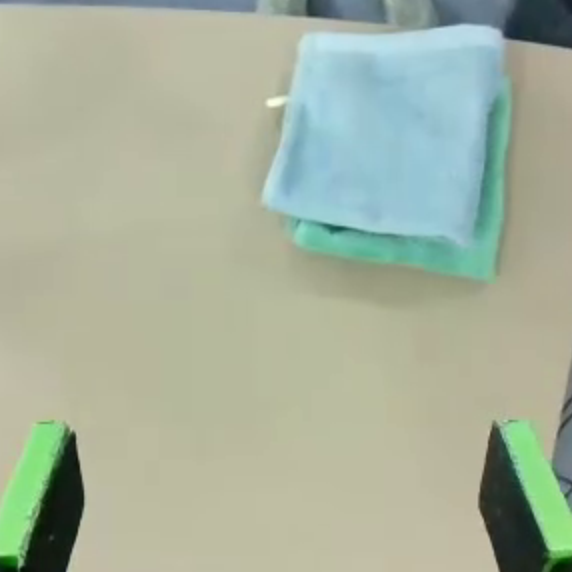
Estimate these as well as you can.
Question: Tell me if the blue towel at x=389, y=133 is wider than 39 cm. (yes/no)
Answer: no

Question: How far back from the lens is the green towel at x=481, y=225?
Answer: approx. 55.9 cm

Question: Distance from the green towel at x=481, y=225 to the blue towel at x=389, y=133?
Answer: approx. 10.6 cm

